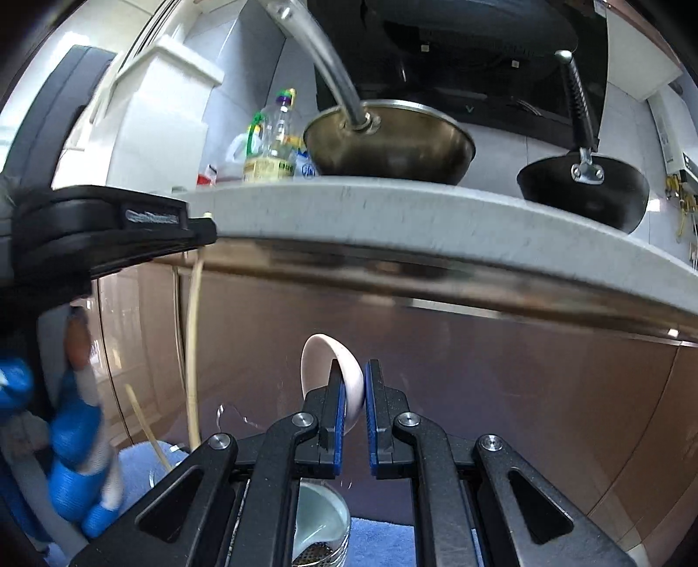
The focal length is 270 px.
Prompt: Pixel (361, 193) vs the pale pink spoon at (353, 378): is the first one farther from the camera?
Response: yes

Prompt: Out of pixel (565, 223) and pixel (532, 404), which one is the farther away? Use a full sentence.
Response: In this photo, of pixel (565, 223) and pixel (532, 404), the more distant one is pixel (532, 404).

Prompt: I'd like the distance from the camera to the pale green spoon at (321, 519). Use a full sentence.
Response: From the lens, the pale green spoon at (321, 519) is about 5.0 inches away.

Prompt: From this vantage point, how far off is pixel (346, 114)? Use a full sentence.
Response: Measured from the camera, pixel (346, 114) is 12.0 inches away.

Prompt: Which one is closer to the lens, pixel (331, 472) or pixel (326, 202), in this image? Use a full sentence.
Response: Of pixel (331, 472) and pixel (326, 202), the camera is closer to pixel (331, 472).

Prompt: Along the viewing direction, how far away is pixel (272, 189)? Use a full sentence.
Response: The distance between the camera and pixel (272, 189) comes out to 7.4 inches.

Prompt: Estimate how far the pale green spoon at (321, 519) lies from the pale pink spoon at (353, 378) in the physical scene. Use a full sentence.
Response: The segment joining the pale pink spoon at (353, 378) and the pale green spoon at (321, 519) has a length of 4.4 inches.

